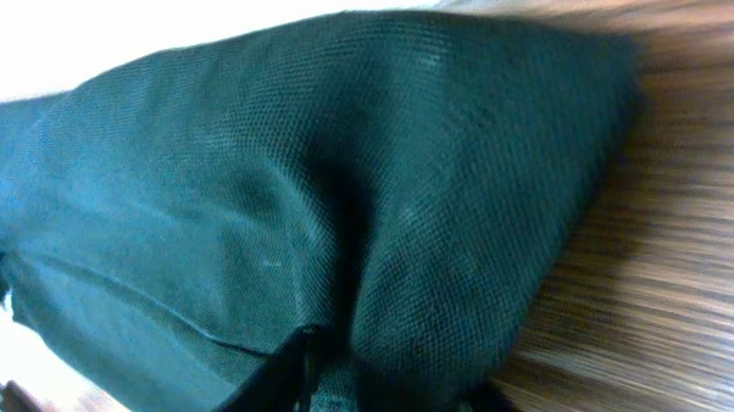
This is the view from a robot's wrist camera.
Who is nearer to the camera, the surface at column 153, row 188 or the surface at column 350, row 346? surface at column 350, row 346
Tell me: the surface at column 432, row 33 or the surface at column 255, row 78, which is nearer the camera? surface at column 432, row 33
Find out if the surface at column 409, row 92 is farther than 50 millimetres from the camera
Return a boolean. true
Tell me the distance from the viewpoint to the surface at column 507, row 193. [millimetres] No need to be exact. 67
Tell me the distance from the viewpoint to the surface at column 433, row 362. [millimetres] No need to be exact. 79
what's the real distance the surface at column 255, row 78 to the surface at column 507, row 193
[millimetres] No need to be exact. 63
